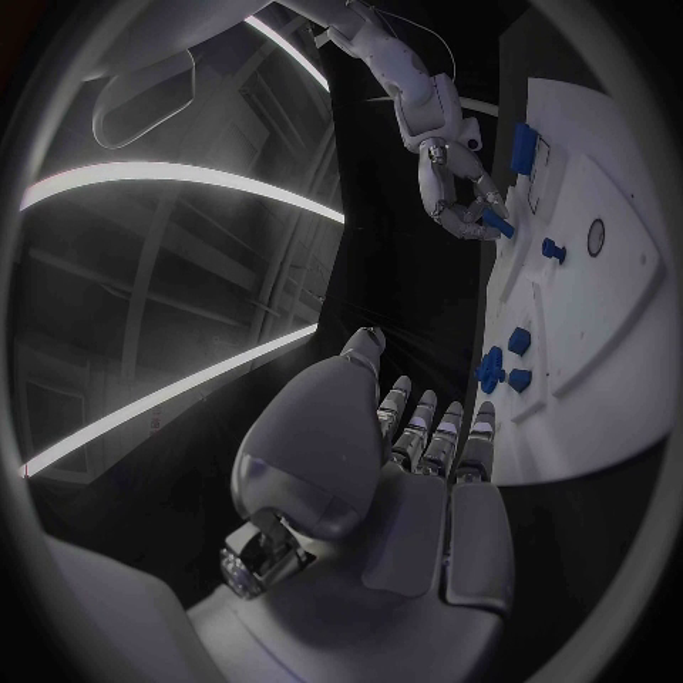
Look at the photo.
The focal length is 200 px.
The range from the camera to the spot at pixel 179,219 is 140.4 cm.
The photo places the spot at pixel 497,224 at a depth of 17.6 cm.
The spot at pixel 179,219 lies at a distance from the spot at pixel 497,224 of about 238.2 cm.
